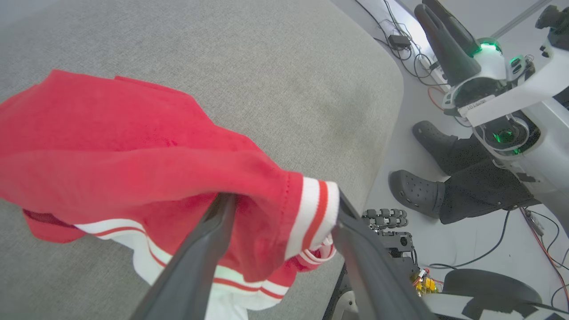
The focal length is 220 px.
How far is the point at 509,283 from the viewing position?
0.786 ft

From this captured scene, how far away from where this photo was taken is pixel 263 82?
30.0cm

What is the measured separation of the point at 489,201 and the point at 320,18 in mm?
714

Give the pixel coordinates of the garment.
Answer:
(133, 147)

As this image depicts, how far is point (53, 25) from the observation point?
232mm

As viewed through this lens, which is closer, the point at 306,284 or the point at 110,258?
the point at 110,258

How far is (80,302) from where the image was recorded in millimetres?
158

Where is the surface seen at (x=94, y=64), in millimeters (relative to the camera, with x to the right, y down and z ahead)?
(-203, -95, 225)

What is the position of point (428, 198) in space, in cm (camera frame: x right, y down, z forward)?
(51.6, 16.1, 76.4)

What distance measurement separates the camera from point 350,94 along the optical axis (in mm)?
373

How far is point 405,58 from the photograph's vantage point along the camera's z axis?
1151mm

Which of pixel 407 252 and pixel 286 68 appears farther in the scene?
pixel 407 252

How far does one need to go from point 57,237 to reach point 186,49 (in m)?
0.233

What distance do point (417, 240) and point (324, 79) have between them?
2.333 feet

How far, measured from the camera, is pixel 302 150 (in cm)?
29.0

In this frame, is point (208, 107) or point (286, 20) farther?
point (286, 20)

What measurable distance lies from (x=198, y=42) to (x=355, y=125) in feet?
0.862

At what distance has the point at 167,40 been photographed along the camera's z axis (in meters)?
0.268
